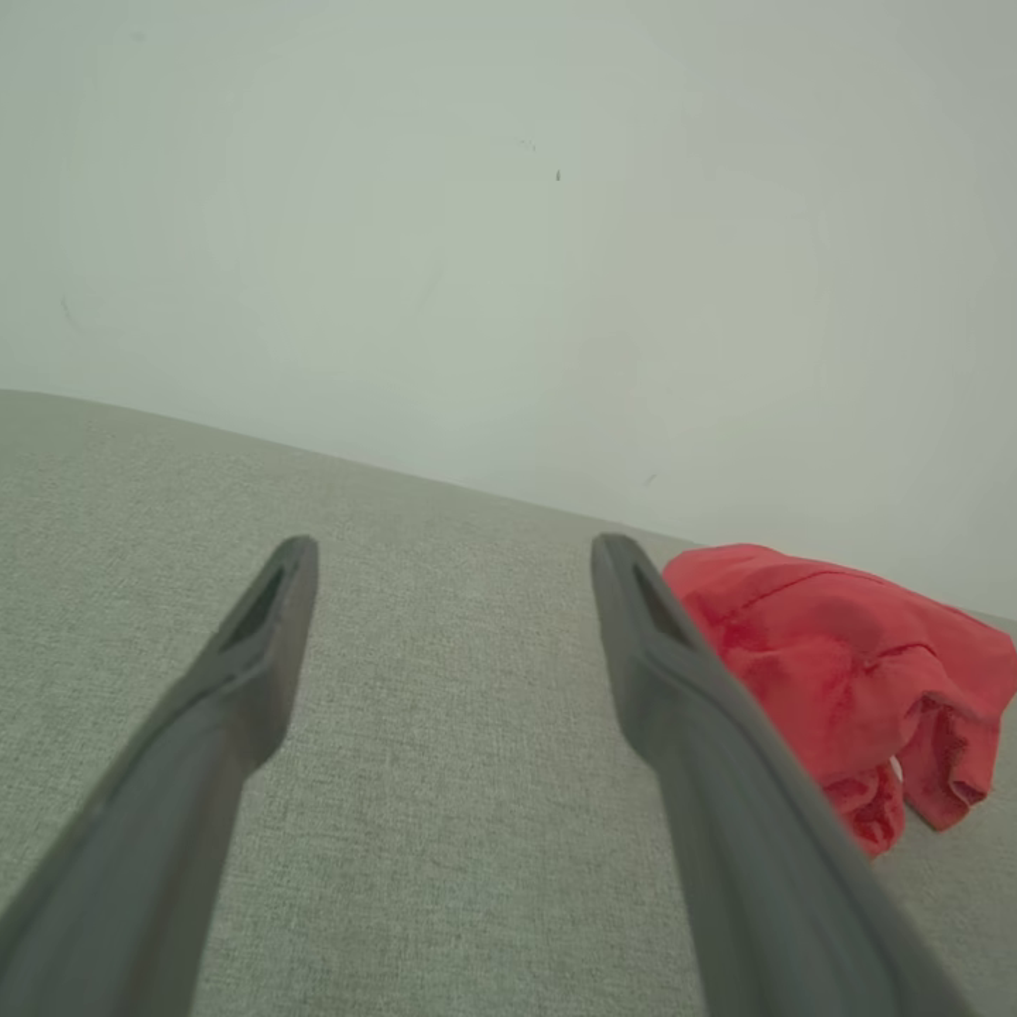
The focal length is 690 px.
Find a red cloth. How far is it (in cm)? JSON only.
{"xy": [880, 675], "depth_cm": 25.7}
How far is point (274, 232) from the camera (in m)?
0.62
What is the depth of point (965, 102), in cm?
58.7
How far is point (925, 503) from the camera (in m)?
0.75
